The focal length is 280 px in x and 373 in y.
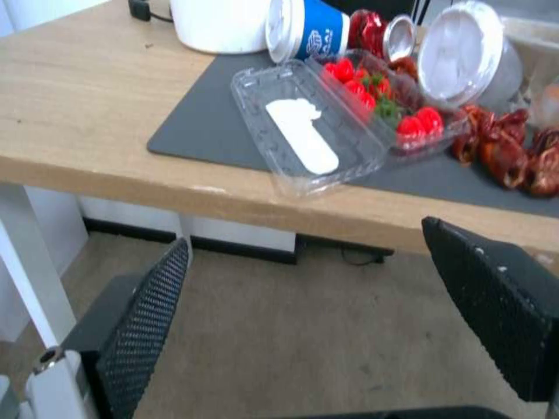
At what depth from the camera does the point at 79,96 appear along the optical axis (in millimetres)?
317

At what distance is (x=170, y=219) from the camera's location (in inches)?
44.24

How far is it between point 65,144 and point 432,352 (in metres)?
1.08

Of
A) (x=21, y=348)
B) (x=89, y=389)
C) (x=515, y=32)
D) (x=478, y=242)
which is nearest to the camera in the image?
(x=89, y=389)

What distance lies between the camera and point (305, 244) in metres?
1.25

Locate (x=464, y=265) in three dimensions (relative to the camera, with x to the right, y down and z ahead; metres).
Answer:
(0.059, 0.012, 0.092)

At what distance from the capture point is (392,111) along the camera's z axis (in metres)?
0.31

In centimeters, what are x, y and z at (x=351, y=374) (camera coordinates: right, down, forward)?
(21.5, 37.2, 89.8)

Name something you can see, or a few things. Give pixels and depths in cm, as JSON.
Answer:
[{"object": "grey mat", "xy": [216, 121], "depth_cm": 29.8}, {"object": "tipped blue cup", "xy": [309, 29], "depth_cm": 39.5}, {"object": "tabletop", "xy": [76, 111], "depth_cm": 29.4}]

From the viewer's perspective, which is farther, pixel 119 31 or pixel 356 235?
pixel 119 31

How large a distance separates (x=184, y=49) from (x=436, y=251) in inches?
18.23

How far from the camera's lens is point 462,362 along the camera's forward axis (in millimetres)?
957

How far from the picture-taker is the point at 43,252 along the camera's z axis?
473 millimetres

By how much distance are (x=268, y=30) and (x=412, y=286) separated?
99.9 cm

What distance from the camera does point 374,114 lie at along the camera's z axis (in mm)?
266

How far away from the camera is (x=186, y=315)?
0.97 m

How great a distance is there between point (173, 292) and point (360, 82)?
29.4 cm

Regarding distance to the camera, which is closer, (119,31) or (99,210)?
(119,31)
